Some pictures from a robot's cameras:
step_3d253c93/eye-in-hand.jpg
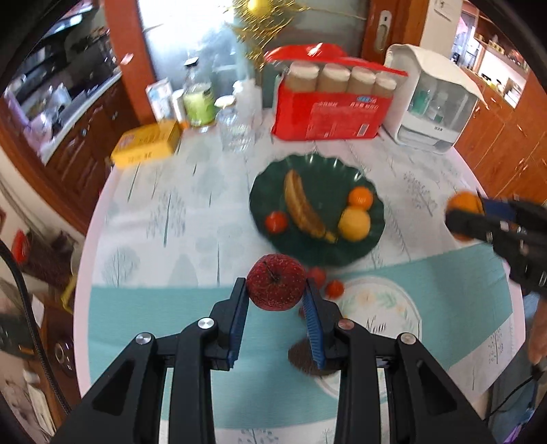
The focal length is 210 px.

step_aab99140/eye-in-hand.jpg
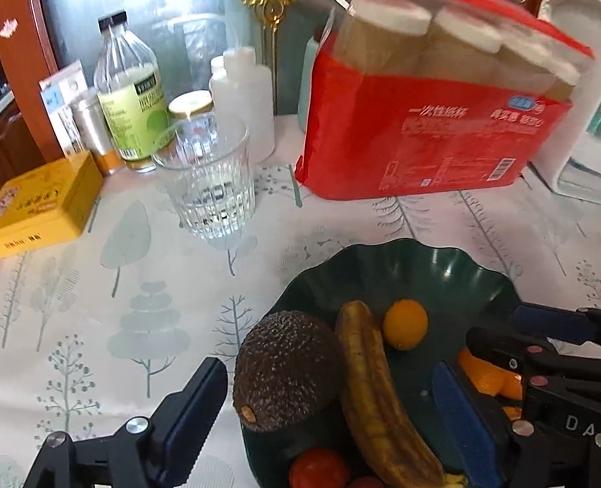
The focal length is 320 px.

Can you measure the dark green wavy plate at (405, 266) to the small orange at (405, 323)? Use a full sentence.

The dark green wavy plate at (405, 266) and the small orange at (405, 323) are 5.8 cm apart.

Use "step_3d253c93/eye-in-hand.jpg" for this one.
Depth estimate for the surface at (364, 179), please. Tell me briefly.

The surface at (364, 179) sits 38.1 cm from the camera.

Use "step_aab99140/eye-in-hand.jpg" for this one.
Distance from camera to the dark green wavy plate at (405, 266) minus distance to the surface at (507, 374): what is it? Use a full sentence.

Relative to the surface at (507, 374), the dark green wavy plate at (405, 266) is further back by 7.3 cm.

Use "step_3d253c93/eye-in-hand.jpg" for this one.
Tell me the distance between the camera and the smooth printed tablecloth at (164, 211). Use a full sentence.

Seen from the camera, the smooth printed tablecloth at (164, 211) lies at a depth of 36.9 cm.

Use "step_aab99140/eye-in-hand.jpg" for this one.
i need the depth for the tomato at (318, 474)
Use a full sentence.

The camera sees the tomato at (318, 474) at a depth of 13.6 cm.

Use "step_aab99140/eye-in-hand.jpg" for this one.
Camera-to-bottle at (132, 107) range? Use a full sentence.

Along the camera's viewing axis, the bottle at (132, 107) is 27.3 cm out.

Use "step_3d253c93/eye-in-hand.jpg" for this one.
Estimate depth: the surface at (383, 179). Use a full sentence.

The surface at (383, 179) has a depth from the camera of 41.6 cm.

